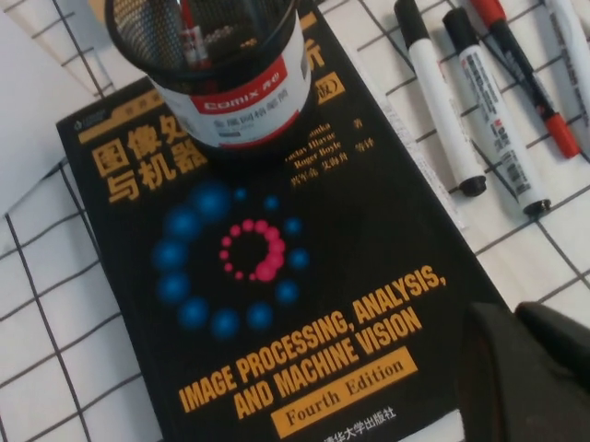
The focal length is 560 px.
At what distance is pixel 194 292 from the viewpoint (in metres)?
0.315

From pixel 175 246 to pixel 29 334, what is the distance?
119 mm

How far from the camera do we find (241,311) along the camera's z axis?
30.6 cm

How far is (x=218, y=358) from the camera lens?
0.299 metres

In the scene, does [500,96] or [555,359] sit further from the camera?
[500,96]

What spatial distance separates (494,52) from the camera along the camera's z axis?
365 mm

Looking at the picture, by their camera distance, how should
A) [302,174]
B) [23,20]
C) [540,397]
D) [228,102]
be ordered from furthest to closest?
1. [23,20]
2. [302,174]
3. [228,102]
4. [540,397]

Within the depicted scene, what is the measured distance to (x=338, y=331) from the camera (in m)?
0.293

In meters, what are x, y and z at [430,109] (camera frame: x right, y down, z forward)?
(0.082, -0.072, 0.345)

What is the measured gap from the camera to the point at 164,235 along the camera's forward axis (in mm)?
331

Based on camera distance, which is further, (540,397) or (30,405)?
(30,405)

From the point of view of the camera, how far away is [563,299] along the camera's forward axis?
12.10 inches

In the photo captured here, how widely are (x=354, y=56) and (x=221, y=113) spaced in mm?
137

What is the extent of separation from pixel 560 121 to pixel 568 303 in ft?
0.352

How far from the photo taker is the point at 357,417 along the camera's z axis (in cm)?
27.7

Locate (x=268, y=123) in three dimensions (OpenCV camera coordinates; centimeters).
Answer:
(-1.5, -5.4, 29.7)

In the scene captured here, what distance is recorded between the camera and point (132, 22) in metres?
0.260

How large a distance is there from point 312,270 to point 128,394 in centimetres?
13.4

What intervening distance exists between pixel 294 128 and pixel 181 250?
0.096 m

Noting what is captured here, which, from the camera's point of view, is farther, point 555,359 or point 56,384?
point 56,384

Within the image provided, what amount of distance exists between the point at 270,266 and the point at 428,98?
0.144 m

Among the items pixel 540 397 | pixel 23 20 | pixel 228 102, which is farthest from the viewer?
pixel 23 20

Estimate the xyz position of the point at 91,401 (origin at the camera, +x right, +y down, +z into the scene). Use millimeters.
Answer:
(-122, 105, 337)
